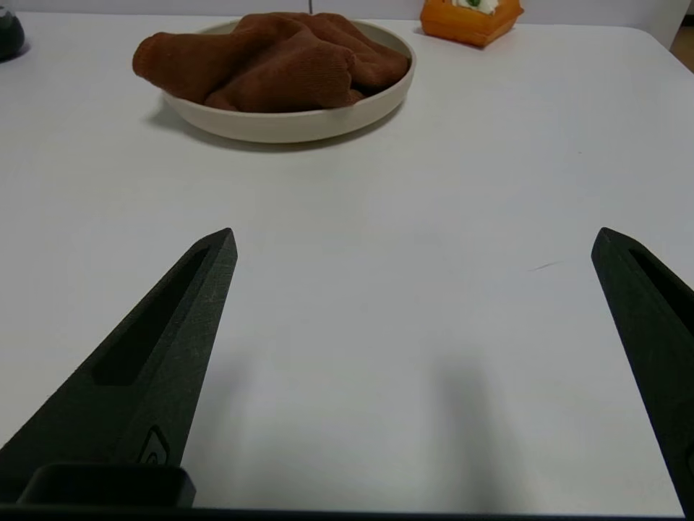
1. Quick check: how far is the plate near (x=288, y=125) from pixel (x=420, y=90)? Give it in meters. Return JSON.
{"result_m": 0.163}
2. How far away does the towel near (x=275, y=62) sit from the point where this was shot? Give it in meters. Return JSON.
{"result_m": 0.317}
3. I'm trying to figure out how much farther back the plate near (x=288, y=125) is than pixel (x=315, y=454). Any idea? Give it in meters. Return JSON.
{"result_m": 0.160}
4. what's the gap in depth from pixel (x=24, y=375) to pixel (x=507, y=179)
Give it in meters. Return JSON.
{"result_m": 0.115}
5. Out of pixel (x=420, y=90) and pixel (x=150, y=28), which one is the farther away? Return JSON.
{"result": "pixel (x=150, y=28)"}
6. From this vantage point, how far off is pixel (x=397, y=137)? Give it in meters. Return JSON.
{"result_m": 0.372}
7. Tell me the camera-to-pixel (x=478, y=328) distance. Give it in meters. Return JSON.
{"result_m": 0.221}
